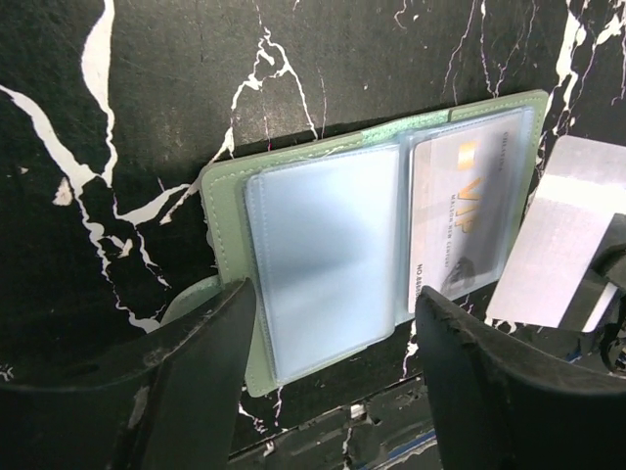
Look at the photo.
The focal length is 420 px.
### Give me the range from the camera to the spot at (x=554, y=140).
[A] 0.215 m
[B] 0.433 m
[A]

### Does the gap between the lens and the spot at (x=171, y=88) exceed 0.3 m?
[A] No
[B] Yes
[A]

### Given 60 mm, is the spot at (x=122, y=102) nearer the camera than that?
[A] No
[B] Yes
[A]

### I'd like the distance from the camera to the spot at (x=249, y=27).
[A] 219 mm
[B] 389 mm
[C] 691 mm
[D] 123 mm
[D]

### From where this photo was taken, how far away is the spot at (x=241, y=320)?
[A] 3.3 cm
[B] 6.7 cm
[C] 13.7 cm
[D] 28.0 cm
[C]

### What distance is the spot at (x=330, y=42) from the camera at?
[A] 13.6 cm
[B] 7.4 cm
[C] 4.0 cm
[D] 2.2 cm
[A]

